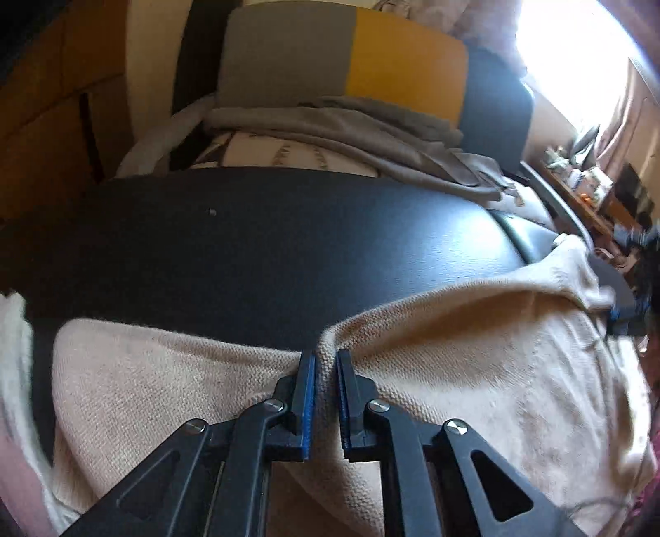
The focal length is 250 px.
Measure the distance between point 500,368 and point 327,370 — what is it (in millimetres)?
144

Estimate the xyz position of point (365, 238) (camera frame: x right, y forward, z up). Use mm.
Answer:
(37, 227, 43)

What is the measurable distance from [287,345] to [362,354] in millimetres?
51

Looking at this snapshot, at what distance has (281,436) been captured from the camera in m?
0.067

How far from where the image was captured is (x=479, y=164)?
57.5 centimetres

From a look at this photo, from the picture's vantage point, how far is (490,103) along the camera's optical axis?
55.6 cm

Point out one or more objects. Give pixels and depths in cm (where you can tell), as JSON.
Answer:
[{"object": "dark table", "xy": [256, 248]}, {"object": "cream knit sweater", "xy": [474, 355], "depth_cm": 15.5}]

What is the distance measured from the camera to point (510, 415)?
133mm

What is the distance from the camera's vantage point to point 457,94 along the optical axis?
0.552 meters

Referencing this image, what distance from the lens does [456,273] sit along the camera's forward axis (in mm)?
219

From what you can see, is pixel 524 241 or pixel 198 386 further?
pixel 524 241

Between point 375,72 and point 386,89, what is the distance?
0.062m

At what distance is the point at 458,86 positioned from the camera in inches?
20.98

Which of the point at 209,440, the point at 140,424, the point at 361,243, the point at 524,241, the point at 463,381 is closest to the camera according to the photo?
the point at 209,440

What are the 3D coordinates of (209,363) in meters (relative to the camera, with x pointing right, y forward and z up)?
(-0.068, 0.133, -0.045)

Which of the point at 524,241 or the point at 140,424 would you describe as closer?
the point at 140,424

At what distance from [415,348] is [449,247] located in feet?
0.464

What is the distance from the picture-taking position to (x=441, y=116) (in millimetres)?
606
